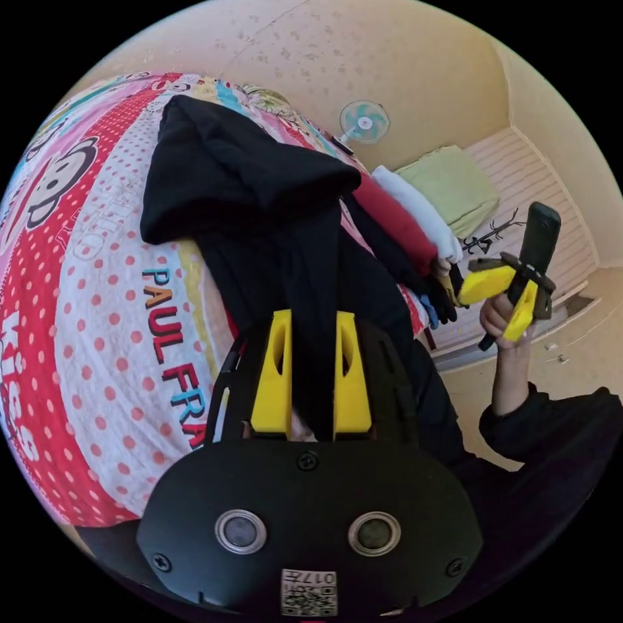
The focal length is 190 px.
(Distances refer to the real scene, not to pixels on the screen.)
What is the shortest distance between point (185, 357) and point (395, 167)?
243.4 centimetres

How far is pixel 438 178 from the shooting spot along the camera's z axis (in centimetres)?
141.6

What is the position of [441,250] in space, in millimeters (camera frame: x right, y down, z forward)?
(305, -146, 361)

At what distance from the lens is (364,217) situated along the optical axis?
0.444 meters

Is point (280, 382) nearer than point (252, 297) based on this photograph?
Yes

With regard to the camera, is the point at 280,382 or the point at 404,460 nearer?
the point at 404,460

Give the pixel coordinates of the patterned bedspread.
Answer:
(96,290)

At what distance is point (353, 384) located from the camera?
75 millimetres

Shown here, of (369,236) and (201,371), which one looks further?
(369,236)

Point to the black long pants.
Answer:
(261,191)

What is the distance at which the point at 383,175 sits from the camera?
43.4cm

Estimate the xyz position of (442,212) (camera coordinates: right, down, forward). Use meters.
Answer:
(1.358, -1.053, 1.498)

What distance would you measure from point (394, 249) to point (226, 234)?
397 mm

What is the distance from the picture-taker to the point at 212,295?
0.448 feet

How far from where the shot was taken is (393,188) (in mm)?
420

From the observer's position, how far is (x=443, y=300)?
53.6 cm

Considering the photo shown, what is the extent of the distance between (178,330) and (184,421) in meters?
0.061

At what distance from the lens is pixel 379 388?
0.237 feet

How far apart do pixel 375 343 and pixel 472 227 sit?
7.771 ft
